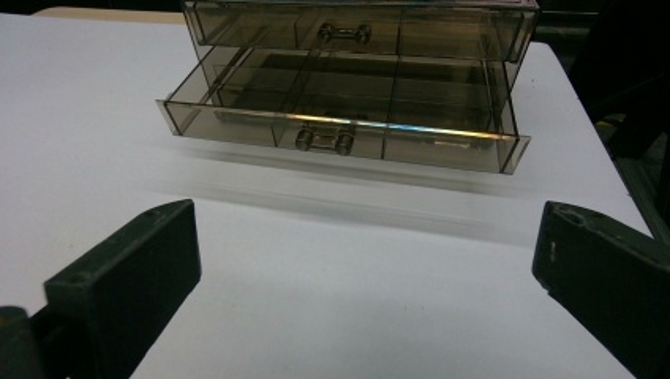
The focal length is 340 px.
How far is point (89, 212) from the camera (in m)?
0.240
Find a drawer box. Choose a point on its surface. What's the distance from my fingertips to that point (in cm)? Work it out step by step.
Where the fingertips would meet: at (361, 209), depth ≈ 11.2 cm
Drawer box: at (356, 48), depth ≈ 23.4 cm
Ahead = object depth - fingertip depth = 23.4 - 11.2 = 12.2 cm
Right of the fingertips ≈ 0.6 cm
Down from the fingertips ≈ -10.3 cm
Distance = sqrt(ahead^2 + right^2 + down^2) = sqrt(12.2^2 + 0.6^2 + (-10.3)^2) = 16.0 cm
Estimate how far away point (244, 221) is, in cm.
23.1
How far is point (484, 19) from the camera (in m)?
0.211
